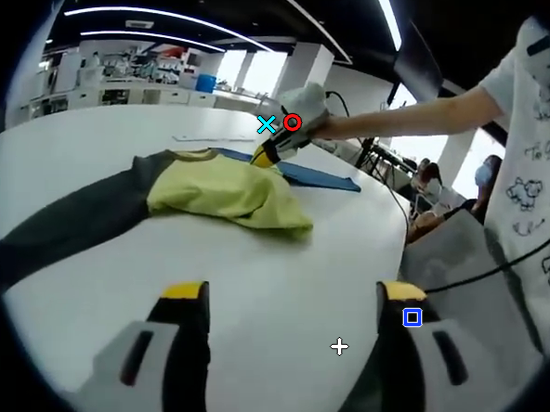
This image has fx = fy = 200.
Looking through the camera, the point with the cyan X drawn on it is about 105.9 centimeters away.
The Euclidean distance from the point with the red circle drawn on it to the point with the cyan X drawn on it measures 78.1 centimeters.
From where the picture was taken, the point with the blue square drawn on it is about 5.9 centimeters away.
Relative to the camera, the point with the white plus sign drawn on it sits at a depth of 15.3 centimeters.
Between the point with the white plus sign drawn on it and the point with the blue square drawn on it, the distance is 13.3 centimeters.
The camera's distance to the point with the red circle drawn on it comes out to 34.7 centimeters.
